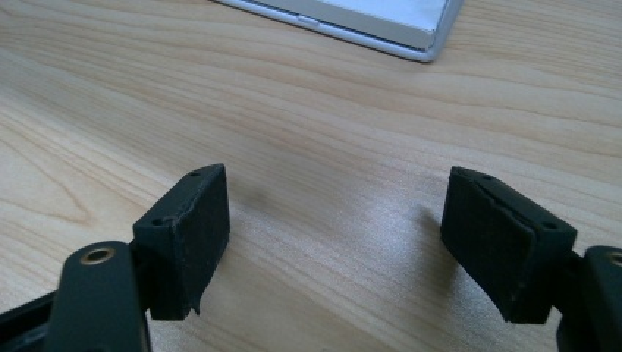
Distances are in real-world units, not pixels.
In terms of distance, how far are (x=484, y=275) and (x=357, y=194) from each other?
0.155 feet

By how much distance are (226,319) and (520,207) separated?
8.0 centimetres

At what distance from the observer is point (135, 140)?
12.0 cm

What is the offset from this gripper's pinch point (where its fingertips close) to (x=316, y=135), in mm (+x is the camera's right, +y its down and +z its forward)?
(-7, -22, 9)

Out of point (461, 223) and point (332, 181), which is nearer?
point (461, 223)

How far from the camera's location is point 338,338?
8.9 centimetres

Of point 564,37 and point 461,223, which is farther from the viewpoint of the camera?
point 564,37

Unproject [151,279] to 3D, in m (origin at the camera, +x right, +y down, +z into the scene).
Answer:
(-0.032, 0.021, 0.065)

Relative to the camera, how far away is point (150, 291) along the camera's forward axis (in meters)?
0.065

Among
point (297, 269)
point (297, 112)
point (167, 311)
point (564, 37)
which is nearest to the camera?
point (167, 311)

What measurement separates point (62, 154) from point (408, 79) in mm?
139

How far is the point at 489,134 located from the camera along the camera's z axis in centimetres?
12.2

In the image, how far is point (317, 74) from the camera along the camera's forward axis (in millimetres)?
137

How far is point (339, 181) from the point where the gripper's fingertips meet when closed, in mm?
5

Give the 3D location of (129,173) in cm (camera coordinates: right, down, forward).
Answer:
(-6.4, -0.1, 11.3)

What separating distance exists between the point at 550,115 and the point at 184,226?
0.141m

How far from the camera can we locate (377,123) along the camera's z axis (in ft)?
0.408

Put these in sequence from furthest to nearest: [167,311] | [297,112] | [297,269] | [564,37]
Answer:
1. [564,37]
2. [297,112]
3. [297,269]
4. [167,311]

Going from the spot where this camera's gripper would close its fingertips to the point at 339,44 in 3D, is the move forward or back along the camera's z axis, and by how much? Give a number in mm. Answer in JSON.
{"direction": "forward", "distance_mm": 33}

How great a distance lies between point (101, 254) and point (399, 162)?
0.094 m

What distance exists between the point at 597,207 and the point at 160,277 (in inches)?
5.37

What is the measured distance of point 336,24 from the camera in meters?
0.141

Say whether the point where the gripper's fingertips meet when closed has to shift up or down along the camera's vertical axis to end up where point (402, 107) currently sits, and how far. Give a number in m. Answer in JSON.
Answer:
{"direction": "up", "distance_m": 0.034}

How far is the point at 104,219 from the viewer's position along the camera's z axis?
105mm

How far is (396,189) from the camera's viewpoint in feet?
0.364

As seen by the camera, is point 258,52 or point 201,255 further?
point 258,52

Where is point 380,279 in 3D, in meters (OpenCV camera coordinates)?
(0.021, 0.031, 0.097)
